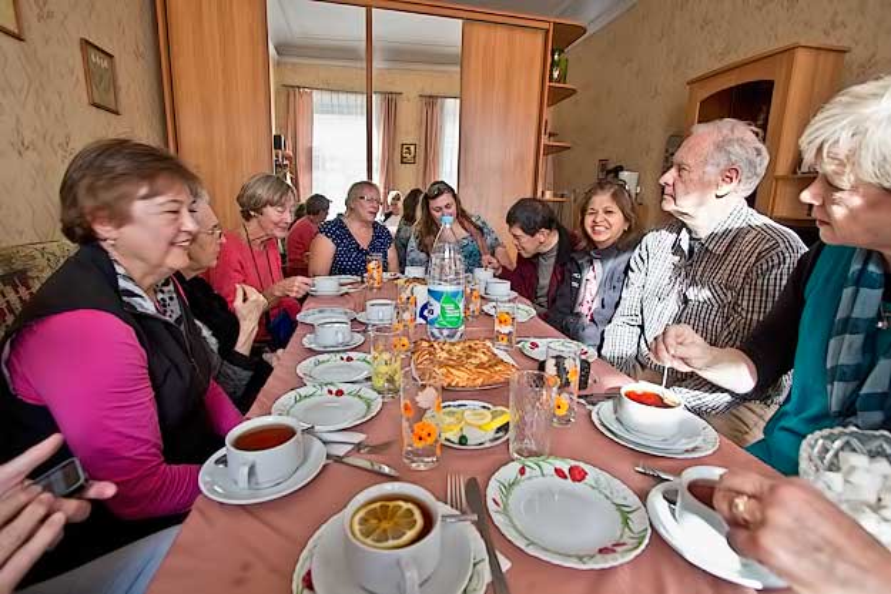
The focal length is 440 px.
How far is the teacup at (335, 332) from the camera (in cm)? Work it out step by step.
Endpoints: (314, 332), (351, 332)
True span ≈ 10.6 cm
Span in the image = 351 - 314 = 37 px
Distance = focal length * true span / span in the image = 440 * 10.6 / 37 = 126.1 cm
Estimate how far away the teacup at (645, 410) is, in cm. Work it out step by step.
Endpoints: (615, 410), (684, 410)
True span ≈ 12.5 cm
Span in the image = 684 - 615 = 69 px
Distance = focal length * true span / span in the image = 440 * 12.5 / 69 = 79.7 cm
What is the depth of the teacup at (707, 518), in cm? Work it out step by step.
Endpoints: (709, 465), (724, 560)
True span ≈ 12.0 cm
Span in the image = sqrt((724 - 709)^2 + (560 - 465)^2) = 96 px
Distance = focal length * true span / span in the image = 440 * 12.0 / 96 = 55.0 cm
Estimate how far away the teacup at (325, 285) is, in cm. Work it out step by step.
Endpoints: (310, 287), (340, 287)
True span ≈ 13.1 cm
Span in the image = 340 - 310 = 30 px
Distance = focal length * true span / span in the image = 440 * 13.1 / 30 = 192.1 cm
